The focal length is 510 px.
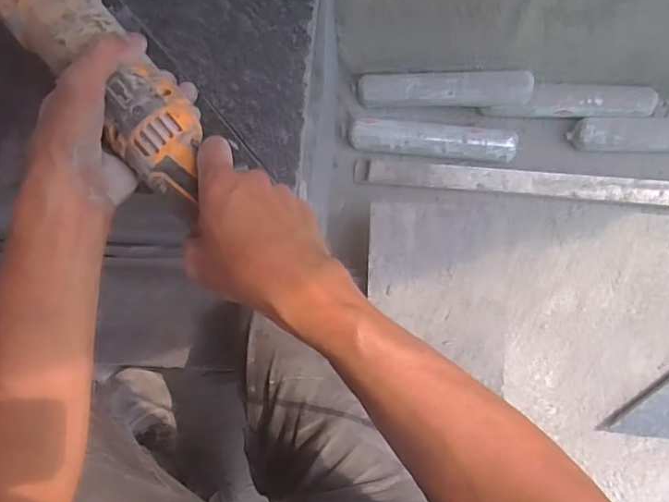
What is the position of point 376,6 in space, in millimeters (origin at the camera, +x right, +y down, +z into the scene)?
(55, -322, 696)

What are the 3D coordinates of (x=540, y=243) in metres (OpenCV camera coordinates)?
(0.333, -0.010, 0.843)

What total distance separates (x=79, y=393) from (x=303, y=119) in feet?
0.915

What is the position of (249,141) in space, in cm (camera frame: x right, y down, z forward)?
(-7.5, -9.4, 44.7)

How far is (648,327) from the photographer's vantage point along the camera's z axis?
82.8cm

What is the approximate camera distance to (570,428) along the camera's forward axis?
82.1 cm

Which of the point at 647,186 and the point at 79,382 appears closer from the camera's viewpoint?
the point at 79,382

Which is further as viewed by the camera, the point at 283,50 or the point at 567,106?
the point at 567,106

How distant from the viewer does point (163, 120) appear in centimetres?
37.3

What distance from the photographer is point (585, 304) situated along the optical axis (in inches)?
33.02

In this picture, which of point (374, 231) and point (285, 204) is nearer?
point (285, 204)

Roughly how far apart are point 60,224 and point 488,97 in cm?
65.7

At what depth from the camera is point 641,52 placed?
0.764 meters

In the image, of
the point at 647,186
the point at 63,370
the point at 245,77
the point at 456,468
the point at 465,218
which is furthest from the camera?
the point at 647,186

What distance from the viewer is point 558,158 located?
0.863m

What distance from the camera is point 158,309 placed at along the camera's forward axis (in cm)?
75.5

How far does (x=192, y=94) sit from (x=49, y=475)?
30.3 cm

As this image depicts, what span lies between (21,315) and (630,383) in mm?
853

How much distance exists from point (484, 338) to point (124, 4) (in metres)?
0.598

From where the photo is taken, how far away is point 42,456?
288 millimetres

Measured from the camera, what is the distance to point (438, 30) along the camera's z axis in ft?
2.386

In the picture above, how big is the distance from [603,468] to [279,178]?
723 mm

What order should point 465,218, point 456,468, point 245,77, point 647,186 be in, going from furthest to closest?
1. point 647,186
2. point 465,218
3. point 245,77
4. point 456,468
